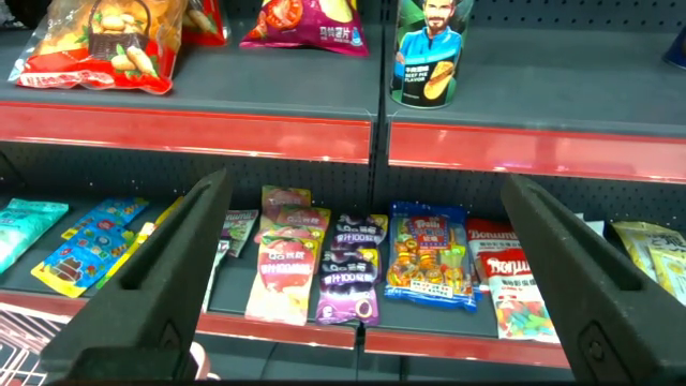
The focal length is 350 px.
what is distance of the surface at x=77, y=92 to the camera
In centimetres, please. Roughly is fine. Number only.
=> 37
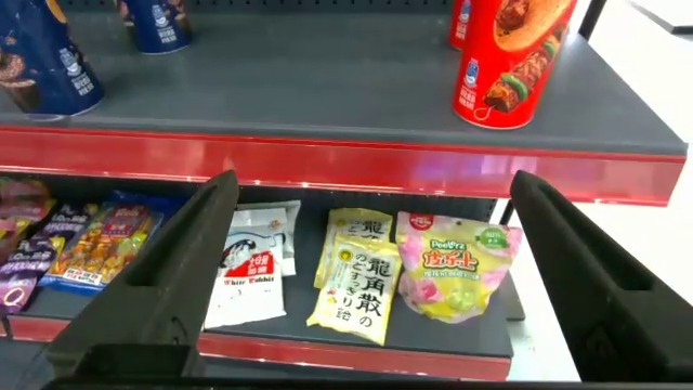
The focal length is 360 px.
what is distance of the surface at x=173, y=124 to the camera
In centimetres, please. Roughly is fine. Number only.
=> 29
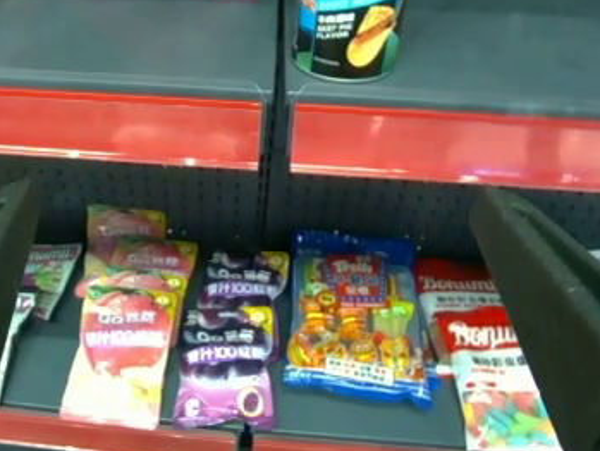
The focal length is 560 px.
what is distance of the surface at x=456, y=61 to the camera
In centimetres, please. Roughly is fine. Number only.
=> 39
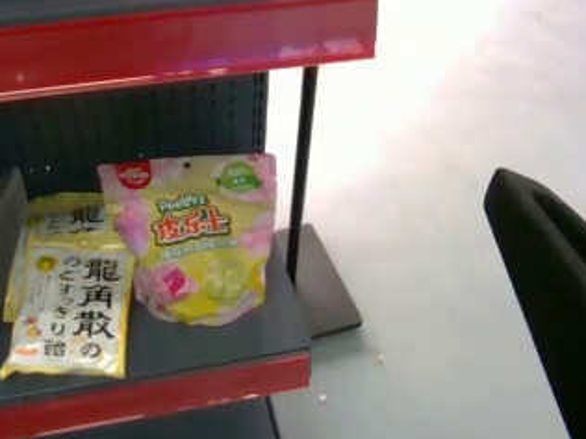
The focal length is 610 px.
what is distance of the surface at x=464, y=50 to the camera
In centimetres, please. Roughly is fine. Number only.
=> 226
